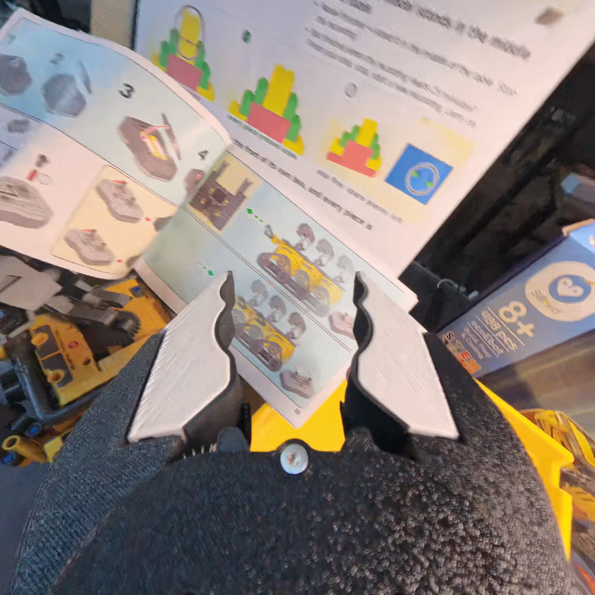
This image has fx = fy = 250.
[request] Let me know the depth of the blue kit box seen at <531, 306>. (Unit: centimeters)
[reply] From the lens, the blue kit box seen at <531, 306> is about 20.8 centimeters away.
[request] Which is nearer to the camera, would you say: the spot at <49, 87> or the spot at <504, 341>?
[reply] Of the spot at <504, 341> and the spot at <49, 87>, the one nearer the lens is the spot at <49, 87>.
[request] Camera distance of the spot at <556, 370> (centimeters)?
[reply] Measured from the camera, the spot at <556, 370> is 20.3 centimeters away.
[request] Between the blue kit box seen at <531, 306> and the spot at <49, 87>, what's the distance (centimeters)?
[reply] The straight-line distance between the blue kit box seen at <531, 306> and the spot at <49, 87> is 35.2 centimeters.
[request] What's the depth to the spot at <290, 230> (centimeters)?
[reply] From the look of it, the spot at <290, 230> is 18.3 centimeters from the camera.
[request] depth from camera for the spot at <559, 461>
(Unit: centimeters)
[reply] In this image, the depth of the spot at <559, 461> is roughly 21.0 centimeters.
